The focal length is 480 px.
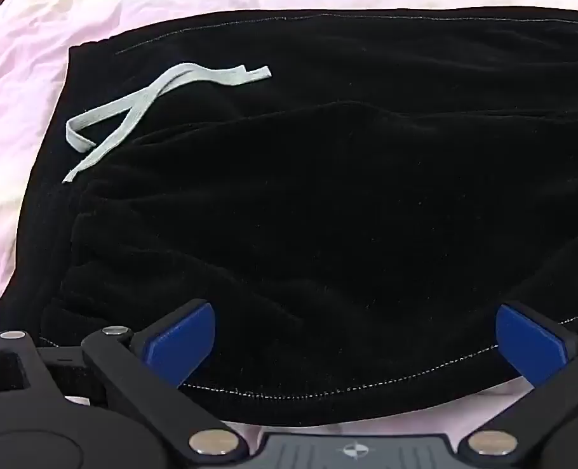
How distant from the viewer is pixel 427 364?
0.252 meters

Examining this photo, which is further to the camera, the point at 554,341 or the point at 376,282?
the point at 376,282

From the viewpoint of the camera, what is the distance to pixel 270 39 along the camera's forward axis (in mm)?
467

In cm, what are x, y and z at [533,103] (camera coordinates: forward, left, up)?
(41.1, -24.0, 12.8)

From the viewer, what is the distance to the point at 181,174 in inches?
13.33

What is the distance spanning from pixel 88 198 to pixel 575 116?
418 mm

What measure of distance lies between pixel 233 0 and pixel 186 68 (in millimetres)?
188

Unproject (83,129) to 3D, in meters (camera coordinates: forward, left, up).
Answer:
(0.387, 0.186, 0.089)

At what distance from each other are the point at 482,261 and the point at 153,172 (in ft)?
0.800

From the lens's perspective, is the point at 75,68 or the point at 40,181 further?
the point at 75,68

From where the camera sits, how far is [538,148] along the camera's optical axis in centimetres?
34.8

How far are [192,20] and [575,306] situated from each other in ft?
1.548

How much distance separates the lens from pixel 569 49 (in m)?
0.466

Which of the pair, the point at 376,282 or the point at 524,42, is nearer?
the point at 376,282

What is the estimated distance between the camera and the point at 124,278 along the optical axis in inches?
10.82

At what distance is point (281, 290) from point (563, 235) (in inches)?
8.19

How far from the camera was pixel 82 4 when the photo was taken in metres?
0.577

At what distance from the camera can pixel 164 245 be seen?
1.002 ft

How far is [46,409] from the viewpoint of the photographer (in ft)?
0.225

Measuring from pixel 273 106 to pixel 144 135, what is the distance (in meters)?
0.119

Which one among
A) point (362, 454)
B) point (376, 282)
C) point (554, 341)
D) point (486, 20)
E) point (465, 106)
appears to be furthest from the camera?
point (486, 20)

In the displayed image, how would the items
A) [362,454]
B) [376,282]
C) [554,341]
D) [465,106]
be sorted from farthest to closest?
[465,106] > [376,282] > [554,341] > [362,454]

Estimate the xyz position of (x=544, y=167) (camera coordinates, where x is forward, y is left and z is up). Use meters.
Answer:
(0.342, -0.207, 0.052)
